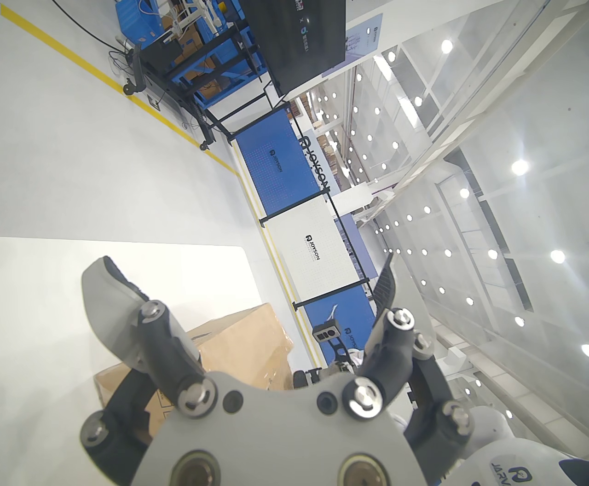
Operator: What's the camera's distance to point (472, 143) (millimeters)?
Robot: 4094 millimeters
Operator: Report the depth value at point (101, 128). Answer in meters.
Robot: 1.227 meters
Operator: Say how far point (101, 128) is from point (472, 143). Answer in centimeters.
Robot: 575.1 centimeters
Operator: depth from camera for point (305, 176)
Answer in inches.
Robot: 124.2 inches
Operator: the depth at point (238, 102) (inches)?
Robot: 111.8 inches
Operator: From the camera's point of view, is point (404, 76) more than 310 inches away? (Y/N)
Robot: N
